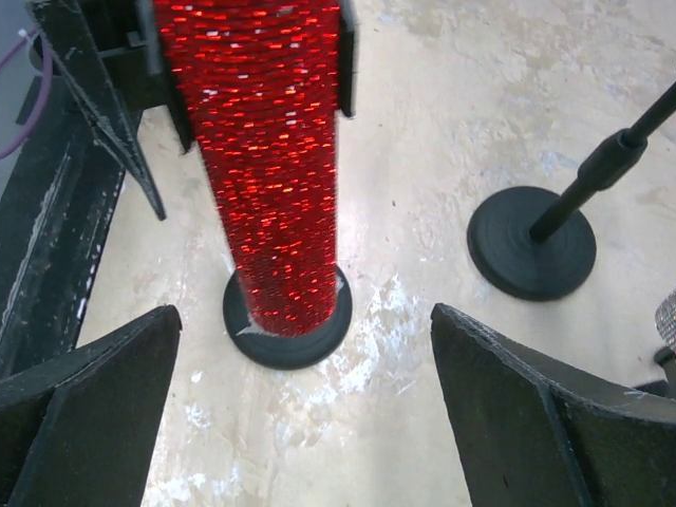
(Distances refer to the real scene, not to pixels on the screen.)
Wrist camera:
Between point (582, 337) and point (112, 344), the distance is 39.2 centimeters.
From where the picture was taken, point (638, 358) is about 39.0 centimeters away.
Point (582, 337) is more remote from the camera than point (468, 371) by 27.8 centimeters.
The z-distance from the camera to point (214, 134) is 10.5 centimeters.
